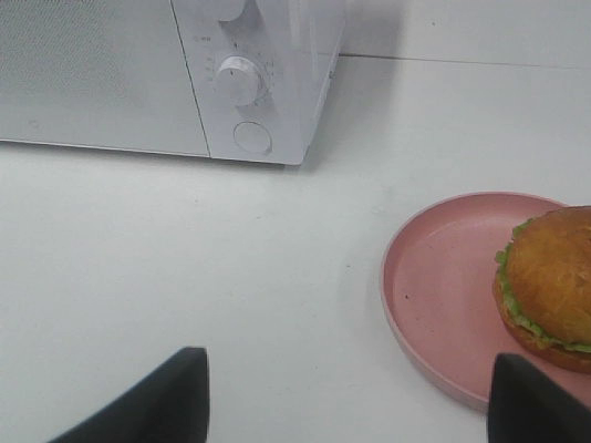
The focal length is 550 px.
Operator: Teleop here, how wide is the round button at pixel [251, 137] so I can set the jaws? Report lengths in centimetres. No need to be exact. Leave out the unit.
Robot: 3
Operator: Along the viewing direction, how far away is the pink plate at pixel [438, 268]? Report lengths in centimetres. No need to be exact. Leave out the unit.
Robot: 45
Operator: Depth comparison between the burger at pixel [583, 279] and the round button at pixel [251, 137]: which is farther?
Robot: round button
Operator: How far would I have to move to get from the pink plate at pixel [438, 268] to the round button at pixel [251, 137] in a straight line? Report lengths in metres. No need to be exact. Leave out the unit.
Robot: 0.21
